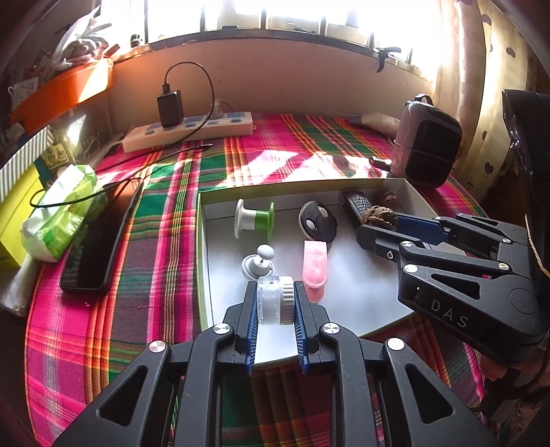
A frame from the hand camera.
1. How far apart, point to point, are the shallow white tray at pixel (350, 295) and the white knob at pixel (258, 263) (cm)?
8.0
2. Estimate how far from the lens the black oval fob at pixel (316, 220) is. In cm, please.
18.2
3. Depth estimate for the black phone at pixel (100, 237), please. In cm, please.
17.2
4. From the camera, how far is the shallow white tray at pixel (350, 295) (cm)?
16.0
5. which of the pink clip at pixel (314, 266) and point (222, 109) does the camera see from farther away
point (222, 109)
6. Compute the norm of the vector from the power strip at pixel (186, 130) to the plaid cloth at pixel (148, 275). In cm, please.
27.1
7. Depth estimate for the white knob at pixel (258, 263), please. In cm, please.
15.1
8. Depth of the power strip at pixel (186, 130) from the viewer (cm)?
31.6
